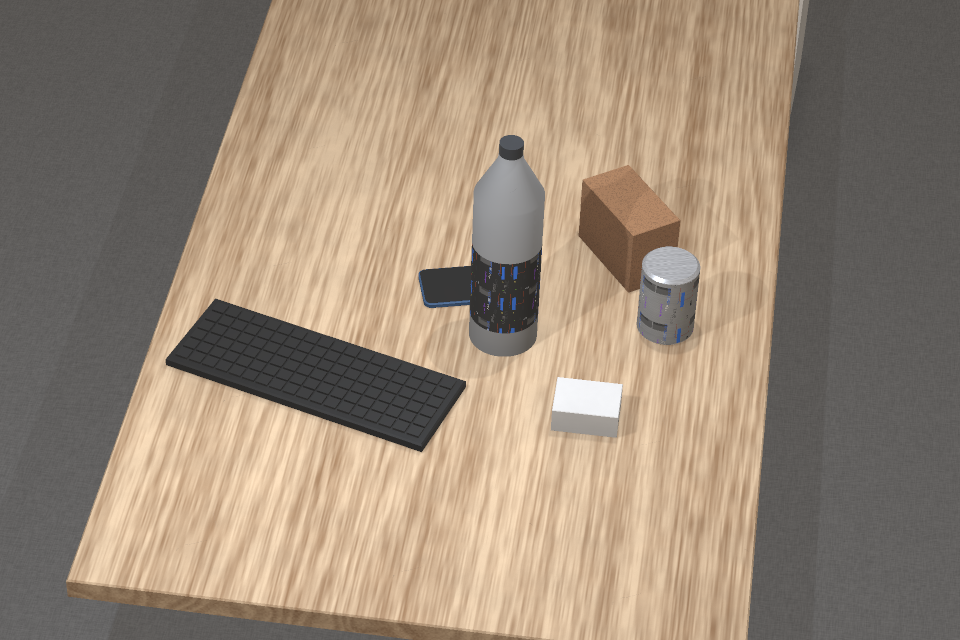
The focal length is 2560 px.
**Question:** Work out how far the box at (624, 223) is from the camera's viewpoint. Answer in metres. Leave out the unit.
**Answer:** 3.32

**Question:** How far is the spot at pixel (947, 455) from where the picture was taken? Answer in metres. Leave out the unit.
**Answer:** 4.03

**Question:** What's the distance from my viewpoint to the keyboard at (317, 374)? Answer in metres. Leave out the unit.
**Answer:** 3.21

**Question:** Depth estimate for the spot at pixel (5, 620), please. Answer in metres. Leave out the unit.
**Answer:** 3.72

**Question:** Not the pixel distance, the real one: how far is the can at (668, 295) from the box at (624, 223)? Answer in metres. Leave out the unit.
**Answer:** 0.14

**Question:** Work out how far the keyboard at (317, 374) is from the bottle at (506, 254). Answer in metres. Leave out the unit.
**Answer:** 0.28

